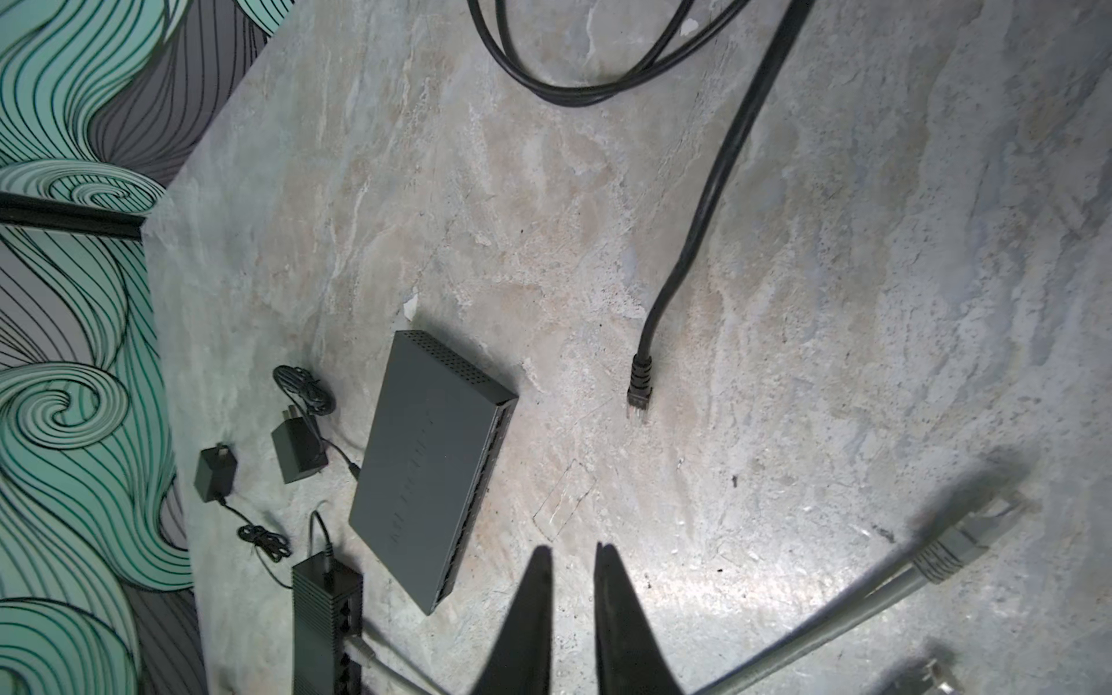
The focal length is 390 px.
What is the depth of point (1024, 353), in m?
0.142
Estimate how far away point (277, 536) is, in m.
0.412
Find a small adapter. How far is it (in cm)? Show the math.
Pixel: (299, 450)
Opposite edges: (274, 449), (316, 436)
Size in pixels = √((316 - 274)² + (449 - 436)²) = 44 px
Real size ≈ 4.0 cm
Distance = focal length · real size / size in pixels = 390 · 4.0 / 44 = 35.5 cm
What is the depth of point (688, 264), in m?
0.199
